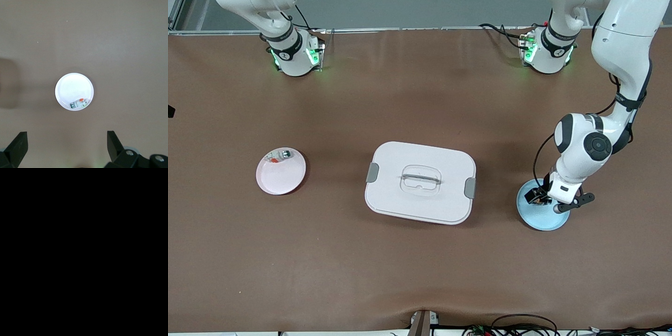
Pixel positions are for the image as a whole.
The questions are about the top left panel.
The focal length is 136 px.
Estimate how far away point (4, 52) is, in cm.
64.8
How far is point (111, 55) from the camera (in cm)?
63.0
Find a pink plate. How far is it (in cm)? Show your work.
Location: (74, 86)
Opposite edges: (55, 91), (94, 91)
Span in the image = 94 - 55 = 39 px
Physical span ≈ 18.6 cm
Distance = focal length · physical span / span in the image = 136 · 18.6 / 39 = 64.9 cm
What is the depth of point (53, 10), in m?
0.610
